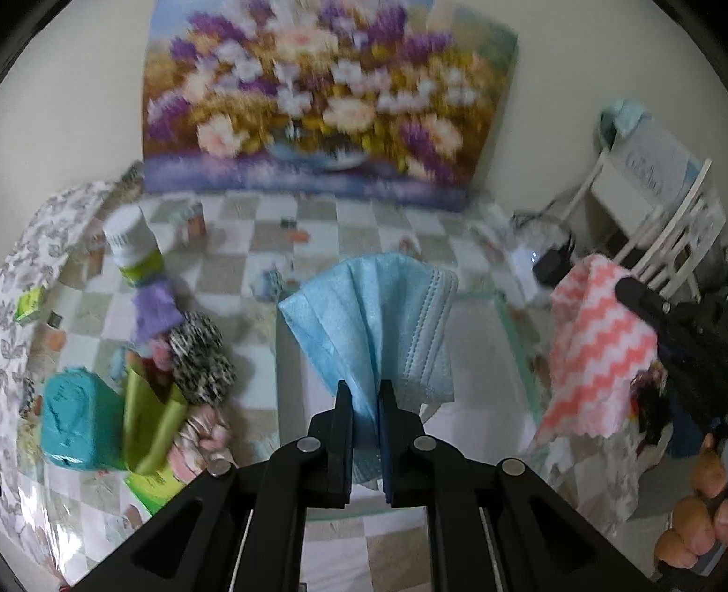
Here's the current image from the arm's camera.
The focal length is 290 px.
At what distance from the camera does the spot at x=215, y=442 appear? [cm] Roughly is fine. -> 20
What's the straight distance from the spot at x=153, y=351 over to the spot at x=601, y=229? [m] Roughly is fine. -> 1.12
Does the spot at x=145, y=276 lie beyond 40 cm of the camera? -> No.
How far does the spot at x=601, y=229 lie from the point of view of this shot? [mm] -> 690
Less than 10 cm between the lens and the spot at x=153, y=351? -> No.
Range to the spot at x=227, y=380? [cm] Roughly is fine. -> 23
